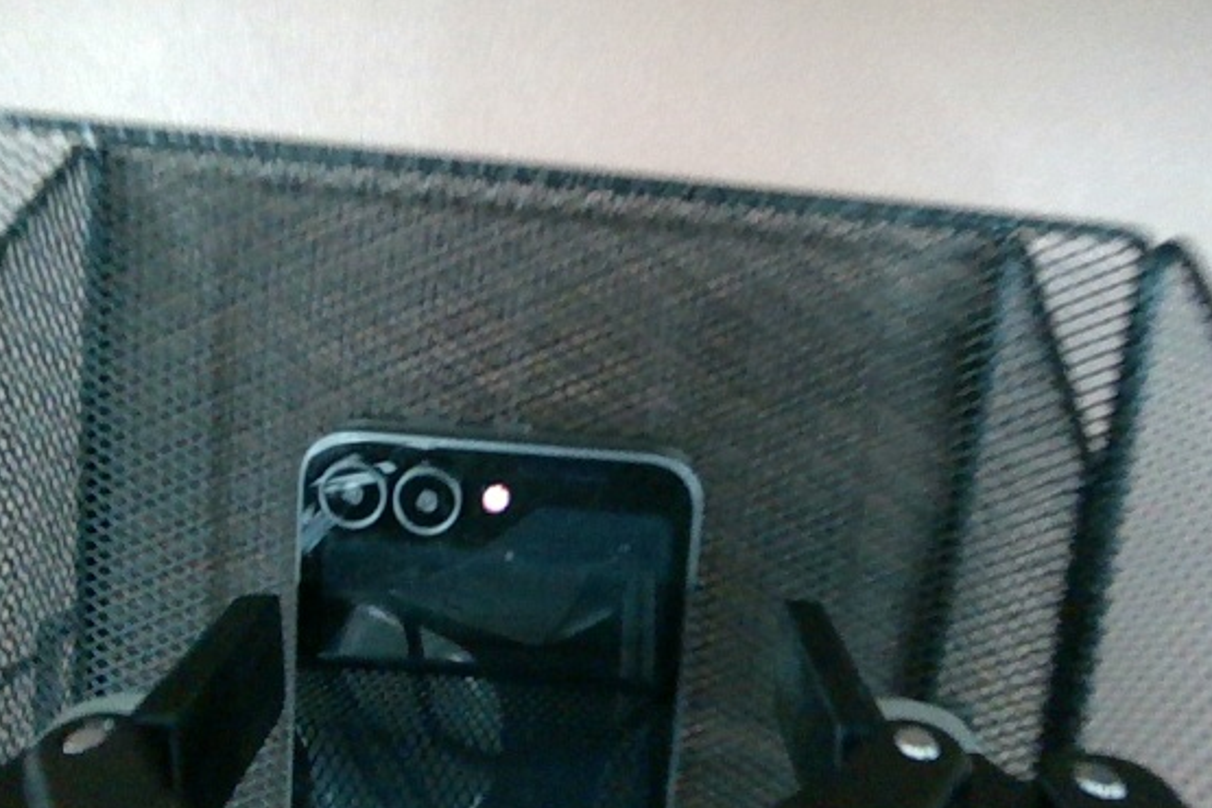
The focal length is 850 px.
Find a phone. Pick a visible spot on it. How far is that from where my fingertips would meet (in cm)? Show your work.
Where the fingertips would meet: pixel (537, 621), depth ≈ 16.4 cm
Phone: pixel (496, 584), depth ≈ 14.9 cm
Forward = object depth − fingertip depth = 14.9 − 16.4 = -1.5 cm
Right of the fingertips ≈ -0.6 cm
Down from the fingertips ≈ -1.2 cm
Total distance = √(forward² + right² + down²) = √((-1.5)² + (-0.6)² + (-1.2)²) = 2.0 cm
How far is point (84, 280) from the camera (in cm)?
21.8
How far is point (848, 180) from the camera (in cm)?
22.1
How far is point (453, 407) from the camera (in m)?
0.230
